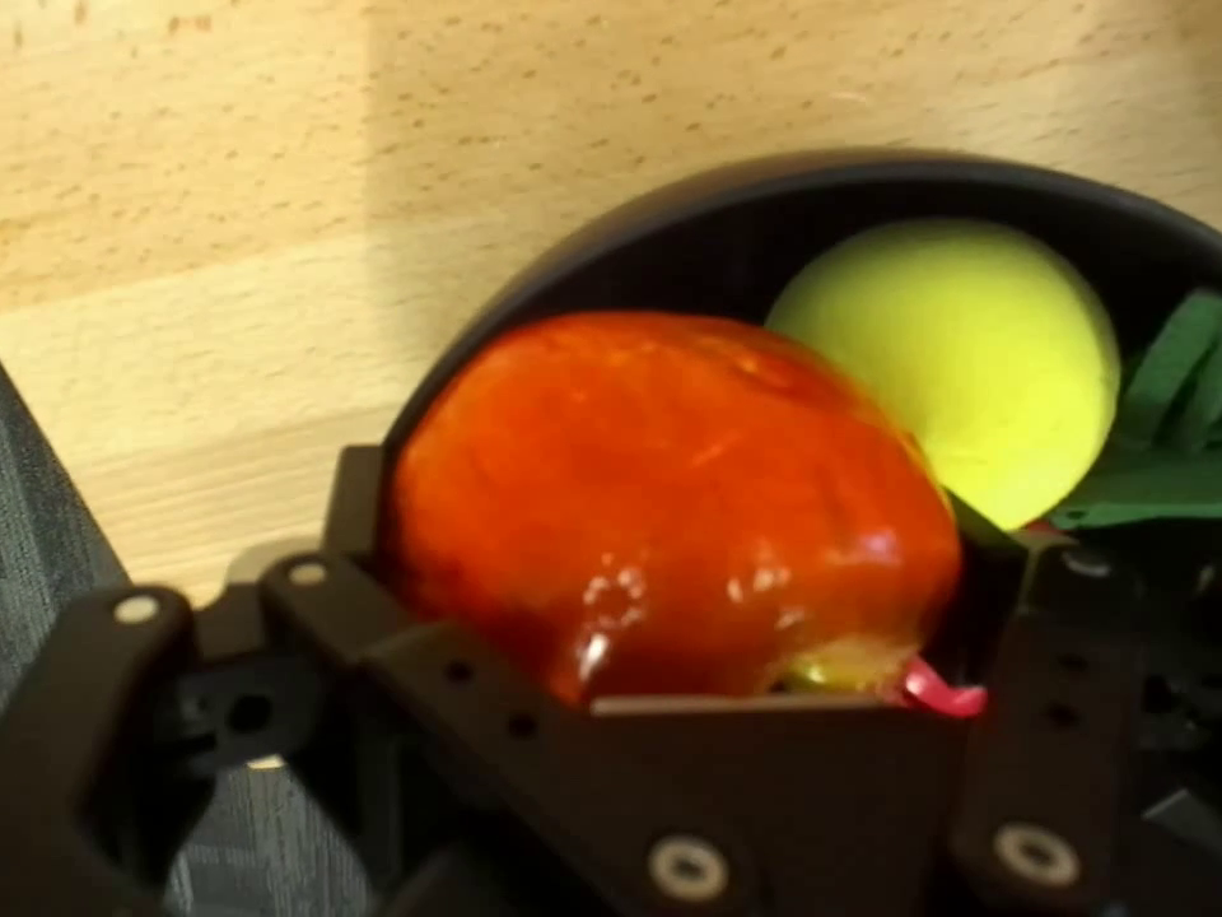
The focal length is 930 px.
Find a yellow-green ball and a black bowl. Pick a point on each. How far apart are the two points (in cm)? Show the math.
Yellow-green ball: at (950, 344), depth ~ 14.4 cm
Black bowl: at (886, 163), depth ~ 12.8 cm
Gap across the image ~ 2.8 cm
Depth gap = 14.4 - 12.8 = 1.6 cm
Straight-line distance = sqrt(gap across the image**2 + depth gap**2) = sqrt(2.8**2 + 1.6**2) = 3.2 cm
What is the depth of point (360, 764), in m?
0.101
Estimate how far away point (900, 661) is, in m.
0.123
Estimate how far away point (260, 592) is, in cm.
11.5
